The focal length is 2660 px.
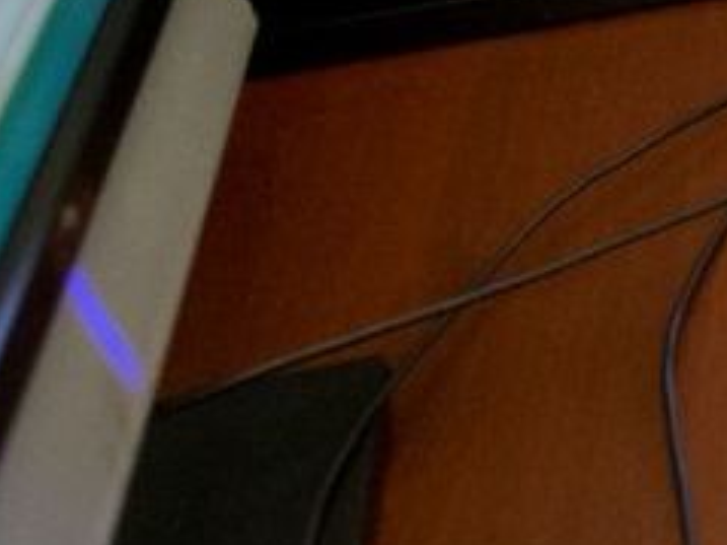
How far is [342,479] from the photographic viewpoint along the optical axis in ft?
2.33

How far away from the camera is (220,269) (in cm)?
85

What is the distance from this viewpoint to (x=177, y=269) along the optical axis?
70 cm

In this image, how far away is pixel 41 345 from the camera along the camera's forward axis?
594 mm

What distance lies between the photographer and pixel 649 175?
2.78ft

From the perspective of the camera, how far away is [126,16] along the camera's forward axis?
709mm

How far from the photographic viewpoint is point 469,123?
91 cm

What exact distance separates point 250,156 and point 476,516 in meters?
0.25

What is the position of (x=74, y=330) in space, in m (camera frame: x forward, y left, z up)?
(0.62, 0.06, -0.01)

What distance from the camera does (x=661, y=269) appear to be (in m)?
0.79

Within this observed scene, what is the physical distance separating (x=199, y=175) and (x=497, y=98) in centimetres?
21

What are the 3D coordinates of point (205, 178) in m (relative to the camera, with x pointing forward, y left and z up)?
(0.74, 0.04, 0.02)

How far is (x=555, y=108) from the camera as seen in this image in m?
0.91

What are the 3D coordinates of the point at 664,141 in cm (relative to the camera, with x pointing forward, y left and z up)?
(87, -9, 4)

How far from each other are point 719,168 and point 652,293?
0.08 meters
